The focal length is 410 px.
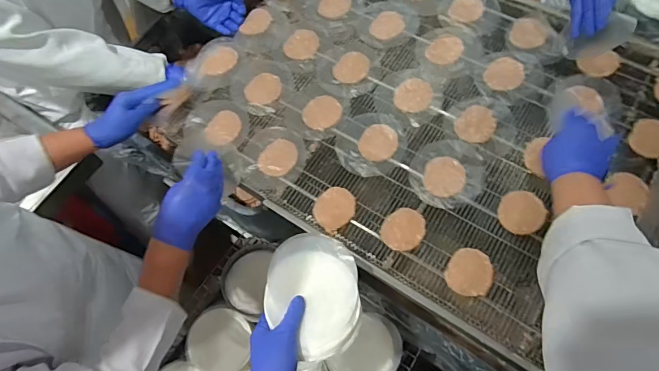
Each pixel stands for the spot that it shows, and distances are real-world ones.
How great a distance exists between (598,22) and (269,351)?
0.739 meters

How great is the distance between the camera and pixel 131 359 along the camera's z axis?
54.5cm

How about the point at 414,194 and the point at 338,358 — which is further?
the point at 338,358

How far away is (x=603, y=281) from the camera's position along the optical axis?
0.376m

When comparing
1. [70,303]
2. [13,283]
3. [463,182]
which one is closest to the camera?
[13,283]

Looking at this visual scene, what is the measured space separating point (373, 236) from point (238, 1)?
1.955ft

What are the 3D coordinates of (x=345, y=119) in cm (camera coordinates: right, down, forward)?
(2.8, -12.0, 74.6)

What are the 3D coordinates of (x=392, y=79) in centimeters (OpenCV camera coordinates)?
(11.8, -20.0, 77.1)

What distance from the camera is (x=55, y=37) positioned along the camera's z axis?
2.492ft

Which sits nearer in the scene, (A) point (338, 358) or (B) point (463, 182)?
(B) point (463, 182)

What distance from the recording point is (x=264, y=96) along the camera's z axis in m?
0.778

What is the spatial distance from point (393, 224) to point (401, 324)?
0.229 metres

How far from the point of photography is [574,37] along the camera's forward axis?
0.717 metres

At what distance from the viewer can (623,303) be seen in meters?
0.346

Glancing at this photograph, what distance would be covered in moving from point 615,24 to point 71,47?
3.207ft

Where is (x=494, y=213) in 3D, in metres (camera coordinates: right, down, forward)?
(0.262, 0.044, 0.649)

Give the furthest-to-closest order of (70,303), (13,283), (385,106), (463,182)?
(385,106) → (463,182) → (70,303) → (13,283)

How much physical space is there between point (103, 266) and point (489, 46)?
809mm

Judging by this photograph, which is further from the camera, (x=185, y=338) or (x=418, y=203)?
(x=185, y=338)

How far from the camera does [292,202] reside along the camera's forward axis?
2.325 feet

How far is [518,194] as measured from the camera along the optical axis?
65.2 centimetres

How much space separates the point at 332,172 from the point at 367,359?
0.360 meters

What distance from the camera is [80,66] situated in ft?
2.607
